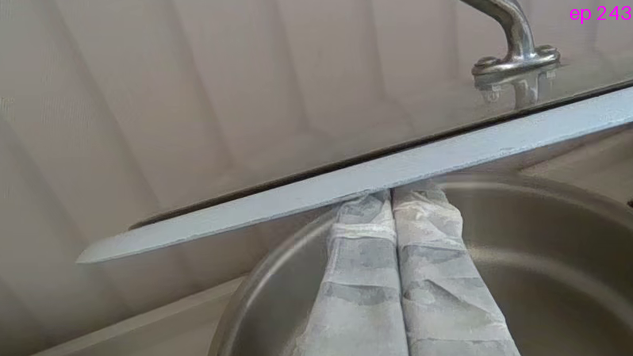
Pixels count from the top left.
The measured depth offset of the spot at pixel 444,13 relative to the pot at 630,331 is 8.7 cm.
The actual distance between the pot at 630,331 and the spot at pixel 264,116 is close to 32.7 cm.
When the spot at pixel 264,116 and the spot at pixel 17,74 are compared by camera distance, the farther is the spot at pixel 264,116.
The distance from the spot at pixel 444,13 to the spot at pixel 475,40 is 4.2 cm.
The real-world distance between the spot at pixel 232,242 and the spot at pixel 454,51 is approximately 26.7 cm.
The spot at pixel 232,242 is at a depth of 49.4 cm.
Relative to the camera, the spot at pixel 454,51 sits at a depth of 45.6 cm.
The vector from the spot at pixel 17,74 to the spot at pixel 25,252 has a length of 15.9 cm.
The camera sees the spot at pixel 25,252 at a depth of 45.2 cm.
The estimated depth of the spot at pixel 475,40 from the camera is 45.6 cm.
